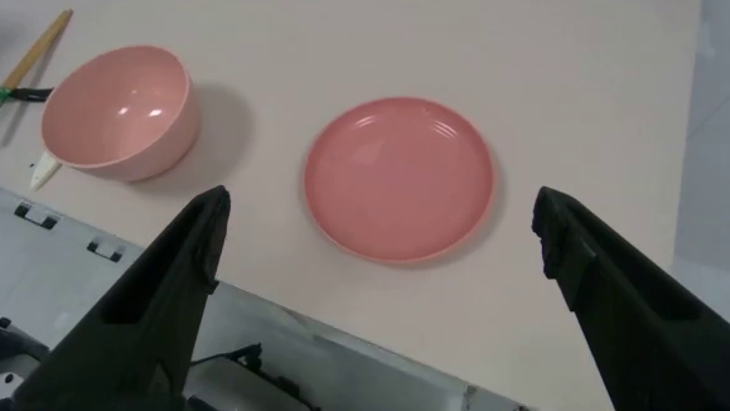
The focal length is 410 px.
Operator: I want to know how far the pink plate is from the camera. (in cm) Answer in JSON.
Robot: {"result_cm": 38.9}
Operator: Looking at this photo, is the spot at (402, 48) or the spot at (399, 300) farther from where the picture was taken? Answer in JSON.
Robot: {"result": "spot at (402, 48)"}
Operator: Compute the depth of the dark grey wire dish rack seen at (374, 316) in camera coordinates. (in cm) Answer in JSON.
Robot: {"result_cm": null}
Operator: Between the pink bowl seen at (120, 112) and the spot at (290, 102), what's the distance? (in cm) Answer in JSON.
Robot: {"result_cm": 18.2}
